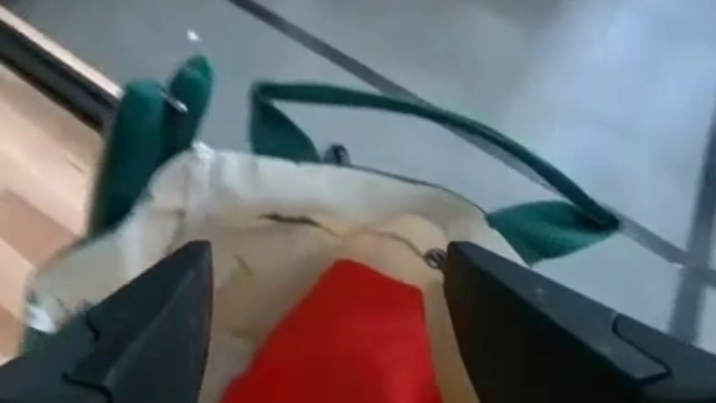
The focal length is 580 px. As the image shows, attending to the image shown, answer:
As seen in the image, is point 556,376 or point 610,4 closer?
point 556,376

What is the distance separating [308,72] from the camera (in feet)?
6.06

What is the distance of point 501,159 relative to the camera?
186.3 centimetres

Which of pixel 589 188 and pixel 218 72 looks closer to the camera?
pixel 218 72

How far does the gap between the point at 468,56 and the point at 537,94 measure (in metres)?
0.28

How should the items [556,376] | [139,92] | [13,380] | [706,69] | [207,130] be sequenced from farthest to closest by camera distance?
[706,69] → [207,130] → [139,92] → [556,376] → [13,380]

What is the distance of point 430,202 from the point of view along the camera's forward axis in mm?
240

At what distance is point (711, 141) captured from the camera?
229.4 cm

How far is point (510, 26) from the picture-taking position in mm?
2405

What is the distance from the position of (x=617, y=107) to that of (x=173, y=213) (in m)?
2.31

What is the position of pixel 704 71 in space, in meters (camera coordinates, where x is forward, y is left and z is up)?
(2.637, -1.466, 0.565)

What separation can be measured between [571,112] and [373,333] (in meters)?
2.10

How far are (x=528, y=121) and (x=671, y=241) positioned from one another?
0.56 m

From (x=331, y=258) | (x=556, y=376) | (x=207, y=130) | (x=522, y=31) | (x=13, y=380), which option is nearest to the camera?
(x=13, y=380)

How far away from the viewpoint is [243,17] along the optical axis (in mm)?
1928

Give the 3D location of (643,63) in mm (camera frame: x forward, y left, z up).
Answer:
(2521, -1166, 575)

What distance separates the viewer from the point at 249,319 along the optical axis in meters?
0.23

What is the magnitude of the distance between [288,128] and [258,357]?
87mm

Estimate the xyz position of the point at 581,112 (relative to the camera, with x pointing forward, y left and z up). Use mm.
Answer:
(2159, -786, 322)

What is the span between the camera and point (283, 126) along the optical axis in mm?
226

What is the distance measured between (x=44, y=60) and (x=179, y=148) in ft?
0.86

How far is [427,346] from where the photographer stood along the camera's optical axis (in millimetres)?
218

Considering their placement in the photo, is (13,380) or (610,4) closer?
(13,380)
